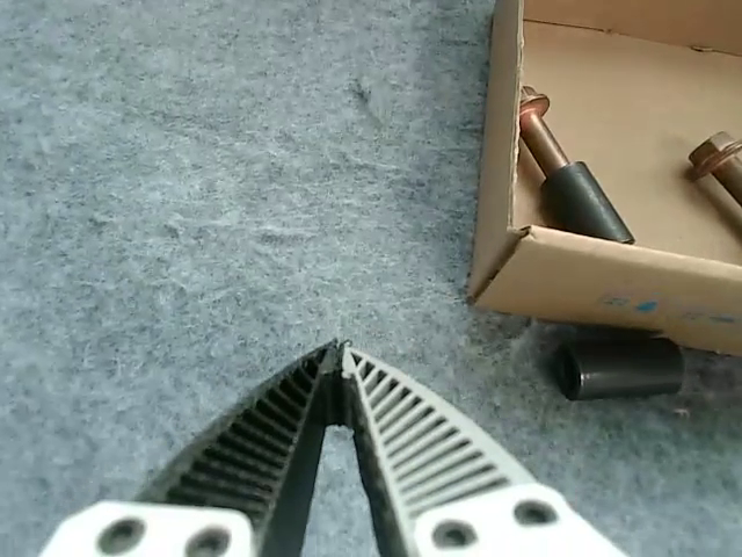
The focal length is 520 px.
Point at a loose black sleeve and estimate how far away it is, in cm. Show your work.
Position in the image: (620, 366)
Edge pixels: (617, 338), (620, 396)
Apparent span = √((620 - 617)² + (396 - 338)²) = 58 px
True span ≈ 1.9 cm
Distance = focal length × true span / apparent span = 520 × 1.9 / 58 = 17.0 cm
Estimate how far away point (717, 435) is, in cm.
16.7
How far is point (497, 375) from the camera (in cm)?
17.2
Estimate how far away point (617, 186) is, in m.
0.20
